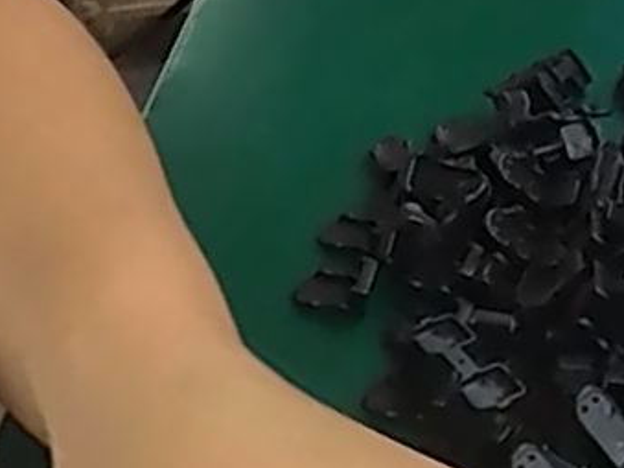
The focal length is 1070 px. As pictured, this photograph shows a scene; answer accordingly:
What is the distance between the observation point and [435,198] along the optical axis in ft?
1.105

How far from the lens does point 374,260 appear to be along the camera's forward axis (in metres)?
0.332

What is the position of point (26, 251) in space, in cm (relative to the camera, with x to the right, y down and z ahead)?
(-6.2, 0.3, 25.0)

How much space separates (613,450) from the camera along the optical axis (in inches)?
10.81

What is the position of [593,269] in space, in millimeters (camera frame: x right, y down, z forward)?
(76, 10, 285)

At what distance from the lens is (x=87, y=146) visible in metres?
0.292

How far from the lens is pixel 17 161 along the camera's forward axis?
0.934ft

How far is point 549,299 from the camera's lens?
0.299m

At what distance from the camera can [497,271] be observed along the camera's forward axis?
0.317m

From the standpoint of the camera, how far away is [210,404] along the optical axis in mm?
200

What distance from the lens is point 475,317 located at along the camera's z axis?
0.306m
